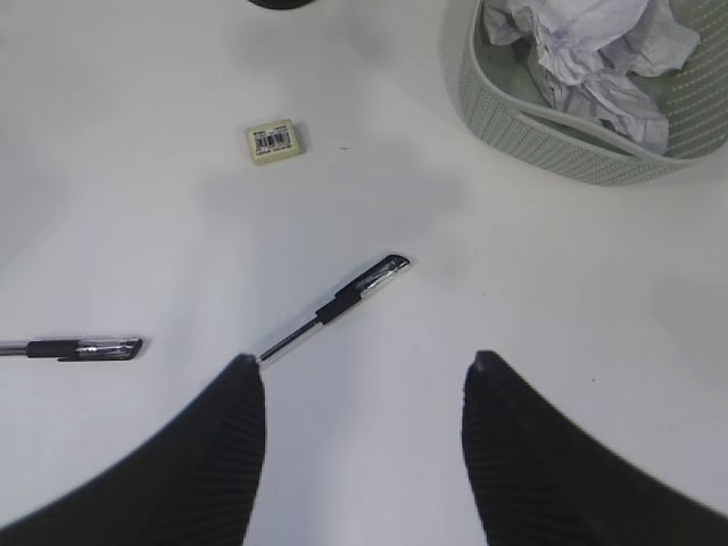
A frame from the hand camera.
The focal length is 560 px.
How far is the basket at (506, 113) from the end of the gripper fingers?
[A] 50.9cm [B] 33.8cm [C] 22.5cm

[C] 22.5cm

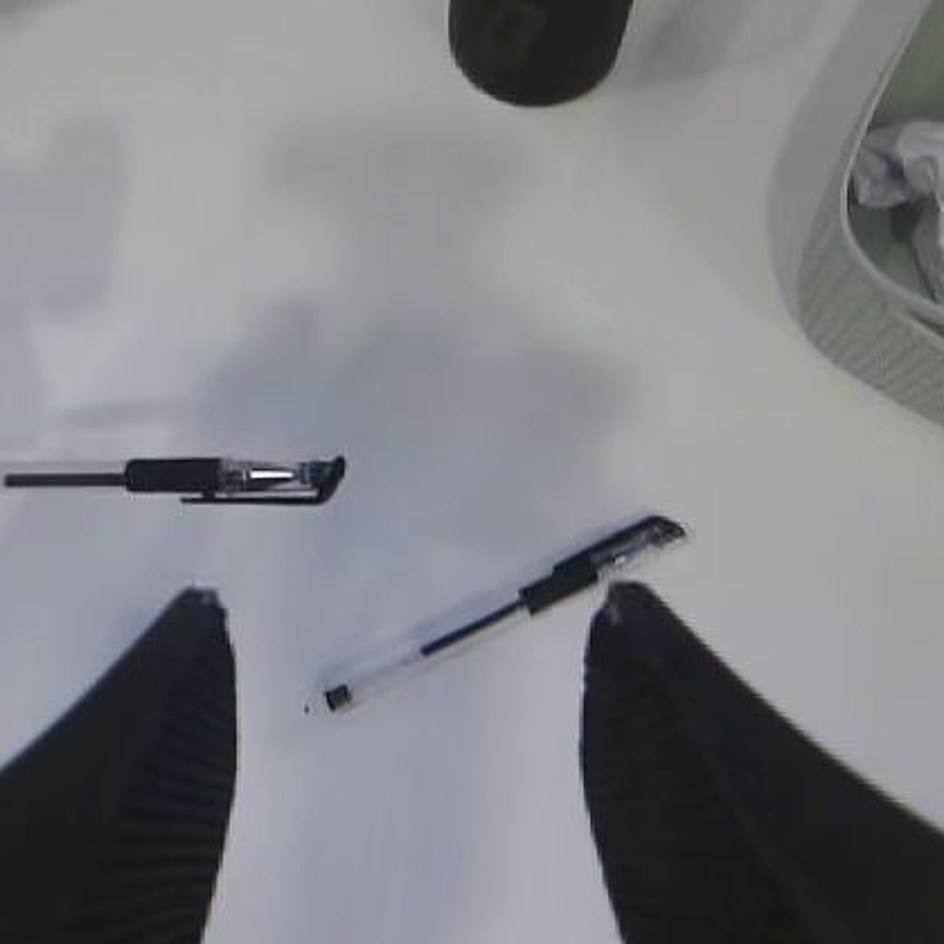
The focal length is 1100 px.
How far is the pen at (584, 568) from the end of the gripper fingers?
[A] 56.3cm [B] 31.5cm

[B] 31.5cm

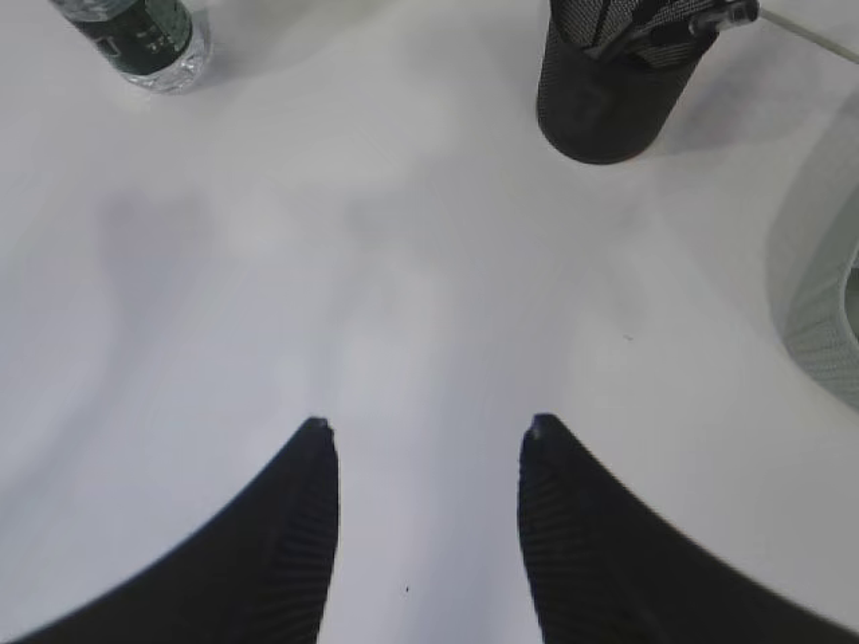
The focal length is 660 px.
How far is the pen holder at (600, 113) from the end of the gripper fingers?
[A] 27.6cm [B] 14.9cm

[A] 27.6cm

